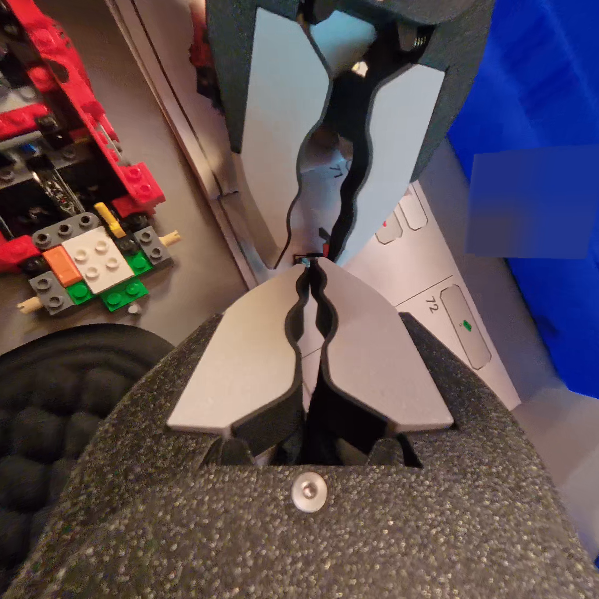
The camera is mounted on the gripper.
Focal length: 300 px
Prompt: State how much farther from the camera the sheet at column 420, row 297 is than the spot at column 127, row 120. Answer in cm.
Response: 3.1

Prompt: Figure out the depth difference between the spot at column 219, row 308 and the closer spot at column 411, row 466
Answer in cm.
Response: 9.0

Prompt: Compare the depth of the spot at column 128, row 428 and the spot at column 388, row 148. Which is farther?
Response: spot at column 388, row 148

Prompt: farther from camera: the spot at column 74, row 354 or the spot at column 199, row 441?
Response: spot at column 74, row 354

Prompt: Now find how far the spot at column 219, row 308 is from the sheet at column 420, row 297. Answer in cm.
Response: 11.7

